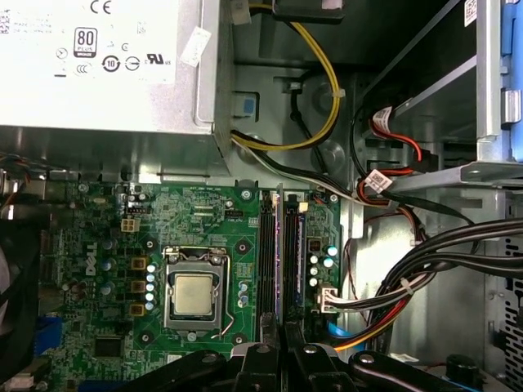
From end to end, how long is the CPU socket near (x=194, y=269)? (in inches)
2.6 in
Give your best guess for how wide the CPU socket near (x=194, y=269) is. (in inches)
1.8 in
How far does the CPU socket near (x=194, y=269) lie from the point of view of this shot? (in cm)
25.8 cm
